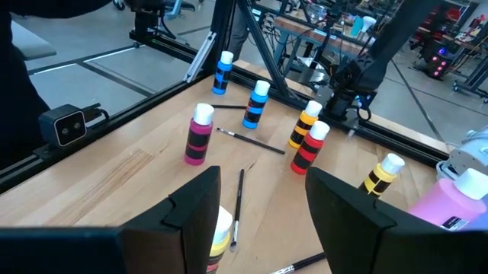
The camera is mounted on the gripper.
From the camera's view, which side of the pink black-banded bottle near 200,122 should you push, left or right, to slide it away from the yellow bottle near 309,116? right
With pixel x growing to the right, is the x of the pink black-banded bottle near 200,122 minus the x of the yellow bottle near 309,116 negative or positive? negative
